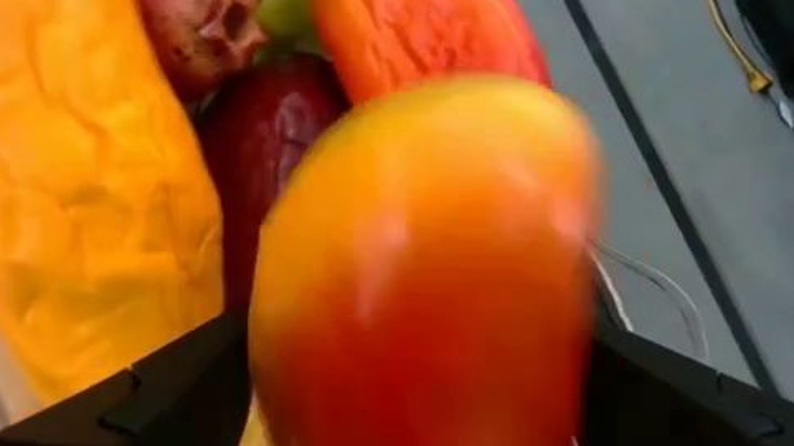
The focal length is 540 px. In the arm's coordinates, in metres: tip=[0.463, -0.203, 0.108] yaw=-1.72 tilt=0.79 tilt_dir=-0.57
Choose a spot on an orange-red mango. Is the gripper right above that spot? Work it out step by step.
Orange-red mango: pixel (428, 306)
Going straight down, the gripper lands at: (405, 325)
Gap right in the image ≈ -0.012 m (as if seen from straight overhead; perspective puts the point's pixel right of the landing spot)
Gap up in the image ≈ -0.003 m
Image right, in the arm's axes = (cos(yaw), sin(yaw)) = (cos(-1.72), sin(-1.72)) = (-0.149, -0.989)
Image up, in the arm's axes = (-sin(yaw), cos(yaw)) = (0.989, -0.149)
Move = gap right * image right + gap up * image up = -0.012 * (-0.149, -0.989) + (-0.003) * (0.989, -0.149) = (-0.001, 0.012) m
New position = tip + move = (0.463, -0.203) + (-0.001, 0.012) = (0.462, -0.191) m
Distance to move = sqrt((-0.001)^2 + 0.012^2) = 0.012 m
Lined up (within 0.02 m)? 0.012 < 0.02, so yes
